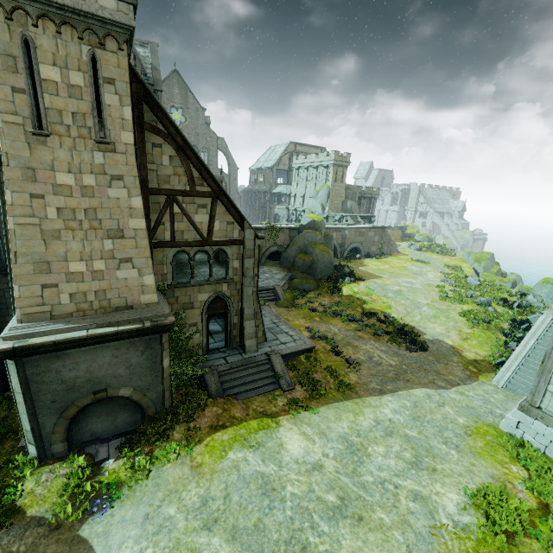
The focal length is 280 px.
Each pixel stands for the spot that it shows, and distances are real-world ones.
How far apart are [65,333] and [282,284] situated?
21.2 metres

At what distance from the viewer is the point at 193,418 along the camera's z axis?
1230 cm

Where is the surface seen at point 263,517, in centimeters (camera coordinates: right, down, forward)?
(-40, 770, 884)

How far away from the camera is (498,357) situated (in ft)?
64.7

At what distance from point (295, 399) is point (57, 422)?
9.94 metres

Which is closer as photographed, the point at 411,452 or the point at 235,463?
the point at 235,463

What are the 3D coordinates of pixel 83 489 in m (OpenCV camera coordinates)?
(-6.50, 7.17, 9.30)

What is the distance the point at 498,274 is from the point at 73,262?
53.4m

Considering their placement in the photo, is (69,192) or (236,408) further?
(236,408)

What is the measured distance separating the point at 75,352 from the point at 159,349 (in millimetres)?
2797

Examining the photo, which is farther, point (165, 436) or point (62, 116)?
point (165, 436)

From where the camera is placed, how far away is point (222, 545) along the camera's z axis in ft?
26.5

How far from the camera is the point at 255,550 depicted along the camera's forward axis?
8.01m

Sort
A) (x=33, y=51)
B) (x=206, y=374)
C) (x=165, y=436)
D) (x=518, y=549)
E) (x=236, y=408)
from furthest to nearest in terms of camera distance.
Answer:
(x=206, y=374)
(x=236, y=408)
(x=165, y=436)
(x=518, y=549)
(x=33, y=51)

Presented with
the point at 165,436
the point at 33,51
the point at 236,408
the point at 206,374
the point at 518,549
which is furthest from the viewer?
the point at 206,374

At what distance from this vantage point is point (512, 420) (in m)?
12.7

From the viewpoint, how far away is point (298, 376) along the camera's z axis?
53.3ft

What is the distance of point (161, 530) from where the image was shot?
8.35 meters

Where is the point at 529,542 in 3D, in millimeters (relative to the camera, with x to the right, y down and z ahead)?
(7912, 8318, 8656)

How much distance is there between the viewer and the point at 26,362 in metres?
9.17

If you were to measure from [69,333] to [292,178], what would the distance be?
63.7m

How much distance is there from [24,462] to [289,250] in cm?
2940

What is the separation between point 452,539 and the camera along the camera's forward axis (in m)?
8.59
